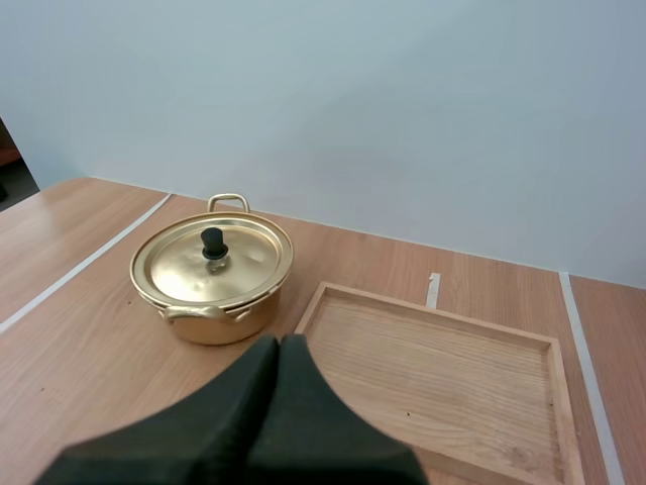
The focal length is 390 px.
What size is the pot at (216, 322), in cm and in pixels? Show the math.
Real span: about 15.0 cm
Edge pixels: (176, 223), (267, 324)
Span in pixels = sqrt((267 - 176)^2 + (324 - 223)^2) = 136 px
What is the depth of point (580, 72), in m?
0.386
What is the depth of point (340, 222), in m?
0.603
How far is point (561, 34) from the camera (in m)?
0.374
